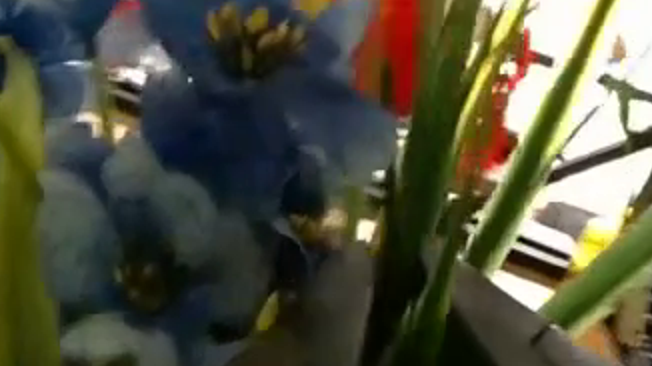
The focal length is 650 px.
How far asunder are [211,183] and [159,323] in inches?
0.83

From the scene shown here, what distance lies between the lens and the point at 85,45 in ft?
0.310

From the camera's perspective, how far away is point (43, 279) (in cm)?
8.8

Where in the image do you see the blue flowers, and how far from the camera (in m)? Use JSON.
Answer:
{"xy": [427, 273], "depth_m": 0.092}

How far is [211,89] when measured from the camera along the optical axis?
0.094m

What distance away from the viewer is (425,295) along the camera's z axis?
0.090 metres

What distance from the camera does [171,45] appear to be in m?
0.094

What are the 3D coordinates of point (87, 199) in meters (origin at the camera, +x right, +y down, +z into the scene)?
(-0.033, 0.002, 0.090)

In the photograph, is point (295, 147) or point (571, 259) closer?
point (295, 147)

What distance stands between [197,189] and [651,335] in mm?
882

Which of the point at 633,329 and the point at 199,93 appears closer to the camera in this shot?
the point at 199,93

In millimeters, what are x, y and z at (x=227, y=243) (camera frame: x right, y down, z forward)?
(-14, 9, 94)

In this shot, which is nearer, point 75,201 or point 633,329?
point 75,201

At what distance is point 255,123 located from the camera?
9.5 centimetres

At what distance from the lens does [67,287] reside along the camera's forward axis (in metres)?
0.089

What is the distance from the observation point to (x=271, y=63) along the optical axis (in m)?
0.096
